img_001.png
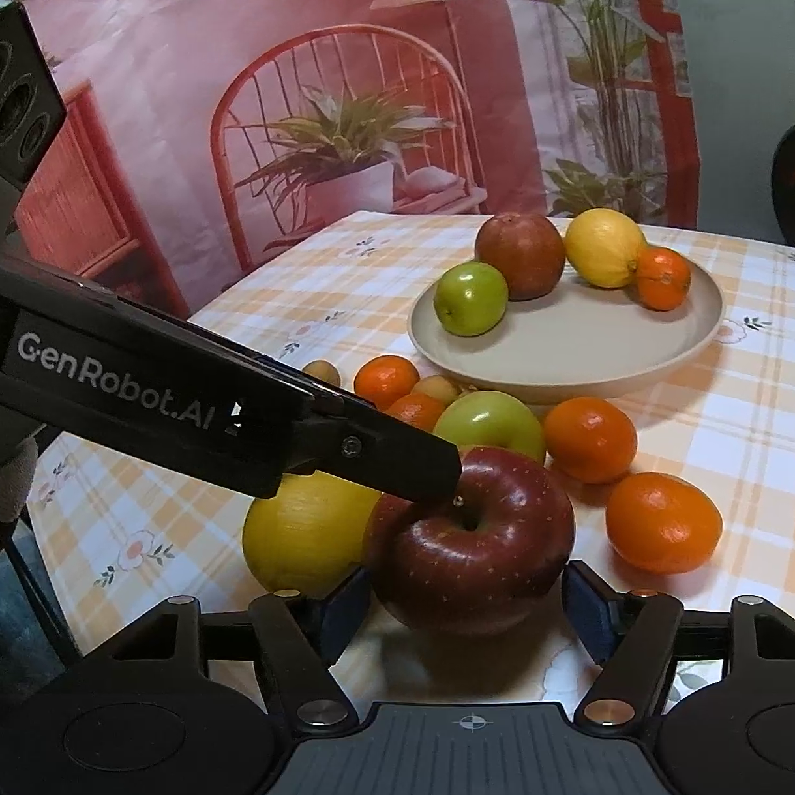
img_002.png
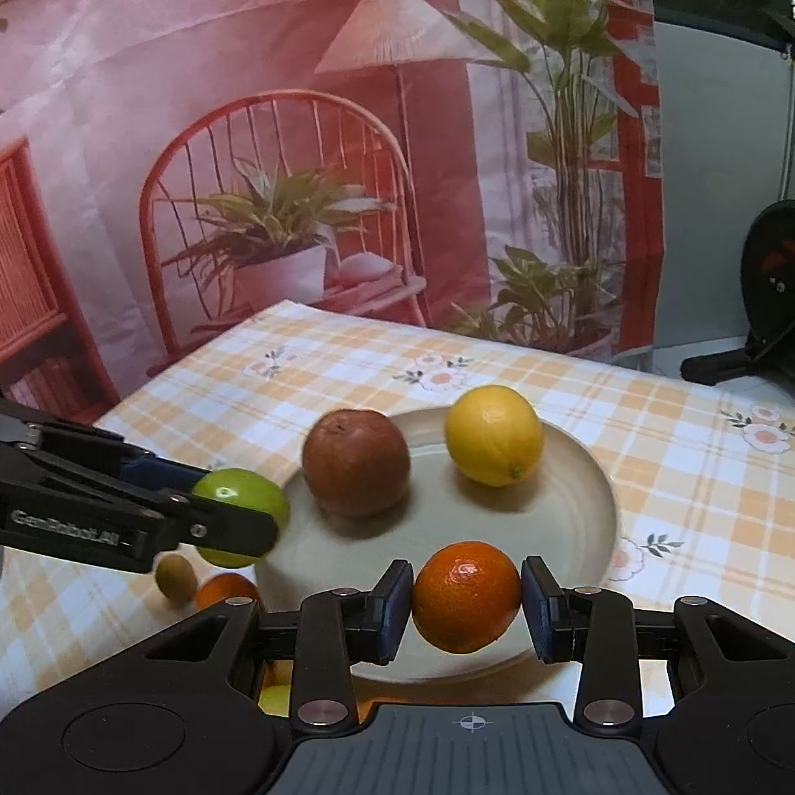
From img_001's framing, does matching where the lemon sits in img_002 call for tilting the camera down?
No.
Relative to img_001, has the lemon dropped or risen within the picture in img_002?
Dropped.
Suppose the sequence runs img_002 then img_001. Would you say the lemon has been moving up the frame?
Yes.
